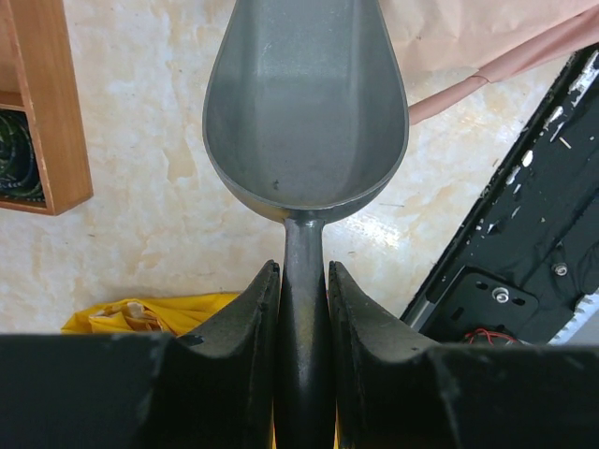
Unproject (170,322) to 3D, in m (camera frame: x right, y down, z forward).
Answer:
(-0.128, 0.093, 0.350)

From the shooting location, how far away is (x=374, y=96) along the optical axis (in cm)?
16.5

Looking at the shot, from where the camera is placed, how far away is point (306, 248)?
0.129m

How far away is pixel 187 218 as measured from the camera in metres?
0.343

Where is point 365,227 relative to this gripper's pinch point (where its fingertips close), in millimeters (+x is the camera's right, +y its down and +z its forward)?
(52, -17, 169)

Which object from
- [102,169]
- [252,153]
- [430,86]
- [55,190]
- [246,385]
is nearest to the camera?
[246,385]

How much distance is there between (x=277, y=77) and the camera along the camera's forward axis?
177 mm

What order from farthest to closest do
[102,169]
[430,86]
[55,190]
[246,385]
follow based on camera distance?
[102,169]
[55,190]
[430,86]
[246,385]

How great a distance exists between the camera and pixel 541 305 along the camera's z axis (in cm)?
30.8

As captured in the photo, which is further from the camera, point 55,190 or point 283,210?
point 55,190

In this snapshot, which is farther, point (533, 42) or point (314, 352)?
point (533, 42)

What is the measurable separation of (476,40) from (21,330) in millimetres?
563

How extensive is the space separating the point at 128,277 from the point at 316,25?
0.322 m

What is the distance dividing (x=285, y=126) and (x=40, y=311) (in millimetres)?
427

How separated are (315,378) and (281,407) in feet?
0.042

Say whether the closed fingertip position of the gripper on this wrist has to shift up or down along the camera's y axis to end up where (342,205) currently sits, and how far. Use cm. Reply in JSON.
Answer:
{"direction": "up", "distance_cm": 2.6}

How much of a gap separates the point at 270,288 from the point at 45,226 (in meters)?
0.367

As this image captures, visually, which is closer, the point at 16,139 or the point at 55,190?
the point at 16,139

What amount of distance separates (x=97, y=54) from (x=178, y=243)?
0.174 m

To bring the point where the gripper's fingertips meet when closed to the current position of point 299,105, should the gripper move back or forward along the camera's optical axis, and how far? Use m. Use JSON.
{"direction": "forward", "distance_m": 0.026}

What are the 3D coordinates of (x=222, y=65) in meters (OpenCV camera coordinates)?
(-0.035, -0.068, 0.156)

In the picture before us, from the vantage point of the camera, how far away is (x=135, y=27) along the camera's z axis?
0.279 metres

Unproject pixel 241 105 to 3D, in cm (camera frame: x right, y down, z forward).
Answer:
(-2.9, -5.5, 16.8)

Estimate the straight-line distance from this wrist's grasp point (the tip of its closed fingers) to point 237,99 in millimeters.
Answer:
84

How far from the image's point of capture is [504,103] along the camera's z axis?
261mm

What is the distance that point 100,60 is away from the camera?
29.4 centimetres

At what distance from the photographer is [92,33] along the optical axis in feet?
0.939
